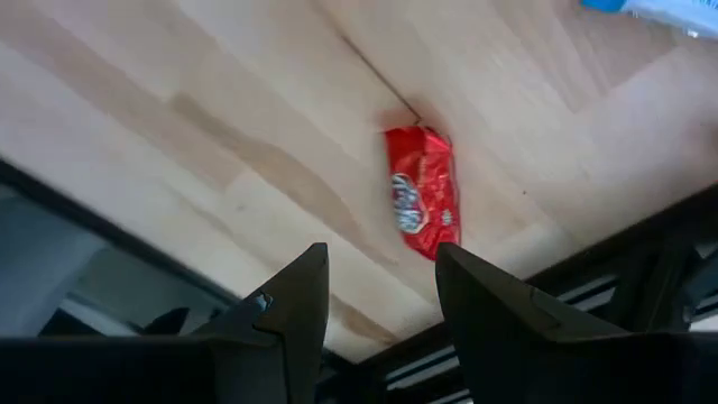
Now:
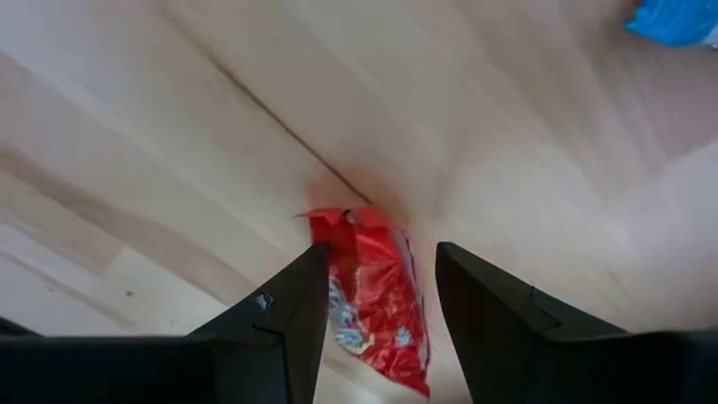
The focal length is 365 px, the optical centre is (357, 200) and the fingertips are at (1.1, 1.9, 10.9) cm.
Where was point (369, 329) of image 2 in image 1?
[426, 209]
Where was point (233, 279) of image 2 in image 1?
[321, 192]
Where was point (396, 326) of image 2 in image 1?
[443, 206]
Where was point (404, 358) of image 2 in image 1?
[445, 237]
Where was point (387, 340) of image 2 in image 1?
[437, 218]
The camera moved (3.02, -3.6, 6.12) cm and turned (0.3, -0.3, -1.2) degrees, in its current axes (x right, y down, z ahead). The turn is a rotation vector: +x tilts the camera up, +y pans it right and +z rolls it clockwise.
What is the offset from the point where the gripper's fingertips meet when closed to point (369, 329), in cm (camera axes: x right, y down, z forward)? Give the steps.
Match in image 1: (426, 209)
Lens distortion: small
Corrected for the turn = (426, 209) rotated by (-0.3, 0.3, 1.2) degrees = (428, 212)
Disparity in y = 212 - 329 = -117 px
Pixels from centre = 212 - 200 = 12 px
Depth = (focal length * move down - pixels from centre * move ahead) / disparity = (365 * (-3.6) - 12 * 6.12) / (-117) = (-1314 - 73.44) / (-117) = -1387.44 / (-117) = 11.9 cm
Right of the camera = (x - centre x) * depth / focal length = (369 - 357) * 11.9 / 365 = 0.4 cm
Down from the camera = (y - centre y) * depth / focal length = (329 - 200) * 11.9 / 365 = 4.2 cm
From the fingertips = (right, down, depth) - fingertips = (0.4, 4.2, 11.9) - (1.1, 1.9, 10.9) = (-0.7, 2.3, 1.0) cm
Is that point where the fingertips would close? no
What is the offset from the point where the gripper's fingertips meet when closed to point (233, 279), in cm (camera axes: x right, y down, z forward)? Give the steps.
Match in image 1: (321, 192)
Lens distortion: small
Corrected for the turn = (321, 192) rotated by (-0.3, 0.3, 1.2) degrees = (323, 193)
Disparity in x = 323 - 233 = 90 px
Pixels from centre = 323 - 357 = -34 px
Depth = (focal length * move right - pixels from centre * move ahead) / disparity = (365 * 3.02 - (-34) * 6.12) / 90 = (1102.3 - (-208.08)) / 90 = 1310.38 / 90 = 14.6 cm
Right of the camera = (x - centre x) * depth / focal length = (233 - 357) * 14.6 / 365 = -5.0 cm
Down from the camera = (y - centre y) * depth / focal length = (279 - 200) * 14.6 / 365 = 3.2 cm
From the fingertips = (right, down, depth) - fingertips = (-5.0, 3.2, 14.6) - (1.1, 1.9, 10.9) = (-6.1, 1.3, 3.7) cm
Is that point where the fingertips would close? no
